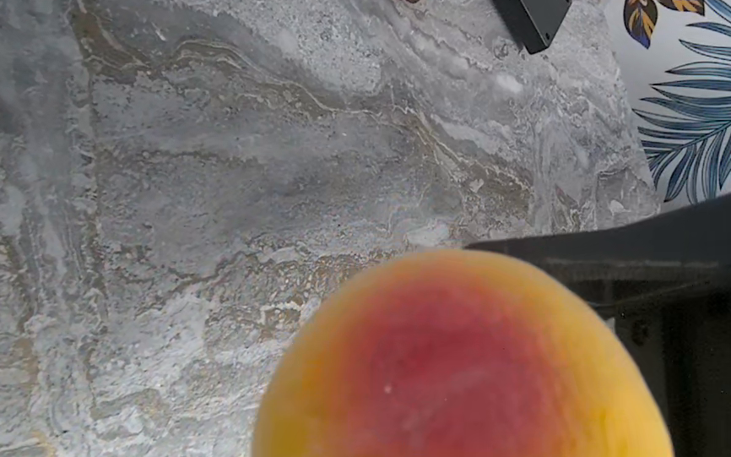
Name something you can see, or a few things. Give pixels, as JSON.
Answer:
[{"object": "red blush", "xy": [455, 378]}]

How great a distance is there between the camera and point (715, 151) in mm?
588

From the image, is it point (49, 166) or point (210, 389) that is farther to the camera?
point (210, 389)

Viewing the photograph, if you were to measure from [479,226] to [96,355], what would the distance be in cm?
24.7

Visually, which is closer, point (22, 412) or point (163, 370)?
point (22, 412)

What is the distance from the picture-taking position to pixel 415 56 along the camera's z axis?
38.8 centimetres

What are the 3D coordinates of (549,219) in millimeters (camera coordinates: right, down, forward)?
(155, -8, 457)

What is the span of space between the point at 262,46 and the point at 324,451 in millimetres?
264

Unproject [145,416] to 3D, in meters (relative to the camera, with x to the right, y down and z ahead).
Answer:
(-0.091, 0.076, 0.260)

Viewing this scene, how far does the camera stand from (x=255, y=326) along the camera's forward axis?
0.294m

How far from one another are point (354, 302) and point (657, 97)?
63.7cm

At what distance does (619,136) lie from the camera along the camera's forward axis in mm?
551

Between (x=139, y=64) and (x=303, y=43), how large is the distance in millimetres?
89

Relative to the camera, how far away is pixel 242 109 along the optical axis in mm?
308

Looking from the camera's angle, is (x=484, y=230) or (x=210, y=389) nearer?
(x=210, y=389)

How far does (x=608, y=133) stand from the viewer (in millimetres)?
536

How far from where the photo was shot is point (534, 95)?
0.467 m

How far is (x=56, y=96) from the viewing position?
0.260 m
